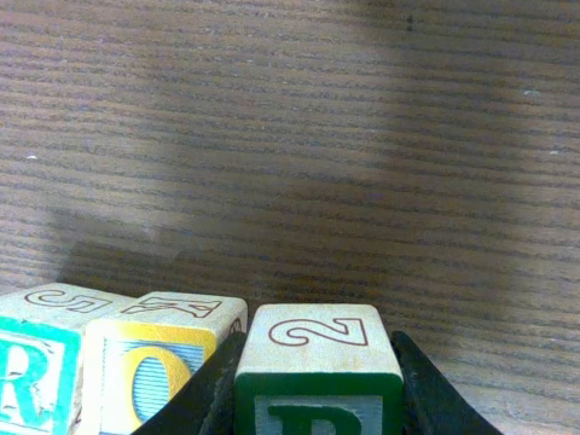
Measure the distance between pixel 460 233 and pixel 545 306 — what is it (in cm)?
3.1

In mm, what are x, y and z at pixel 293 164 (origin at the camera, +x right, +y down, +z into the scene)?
(1, -15, 112)

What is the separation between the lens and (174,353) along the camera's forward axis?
0.286 ft

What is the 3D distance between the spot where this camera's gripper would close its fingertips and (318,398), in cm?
2.6

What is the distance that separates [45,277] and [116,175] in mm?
38

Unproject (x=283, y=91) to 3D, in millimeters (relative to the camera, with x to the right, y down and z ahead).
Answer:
(-2, -36, 112)

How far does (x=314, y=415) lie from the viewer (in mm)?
69

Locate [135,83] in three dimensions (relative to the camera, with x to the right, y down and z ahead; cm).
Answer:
(-4.5, -3.9, 11.7)

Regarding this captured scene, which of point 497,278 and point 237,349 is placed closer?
point 237,349

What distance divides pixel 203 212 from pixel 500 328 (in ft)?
0.296

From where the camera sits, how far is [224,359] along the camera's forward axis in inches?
3.16

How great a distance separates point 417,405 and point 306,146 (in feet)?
0.236

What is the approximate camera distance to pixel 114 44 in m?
0.117

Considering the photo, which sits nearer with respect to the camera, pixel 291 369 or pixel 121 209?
pixel 291 369

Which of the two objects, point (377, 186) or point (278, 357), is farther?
point (377, 186)

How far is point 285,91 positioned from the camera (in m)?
0.112

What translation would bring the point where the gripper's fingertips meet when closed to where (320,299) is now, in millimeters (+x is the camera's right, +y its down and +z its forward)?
(5, -11, 17)

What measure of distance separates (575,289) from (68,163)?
0.150 metres

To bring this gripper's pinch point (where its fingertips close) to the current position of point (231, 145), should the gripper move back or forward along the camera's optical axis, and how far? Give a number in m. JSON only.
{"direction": "forward", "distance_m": 0.019}

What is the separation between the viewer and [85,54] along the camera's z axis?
119 mm

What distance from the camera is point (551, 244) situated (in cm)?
10.4

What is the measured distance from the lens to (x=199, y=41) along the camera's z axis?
0.114m

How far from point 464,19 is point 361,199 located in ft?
0.187

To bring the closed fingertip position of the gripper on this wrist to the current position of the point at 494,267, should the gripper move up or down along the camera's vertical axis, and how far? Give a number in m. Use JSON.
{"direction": "up", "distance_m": 0.020}

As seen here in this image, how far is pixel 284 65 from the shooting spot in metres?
0.112
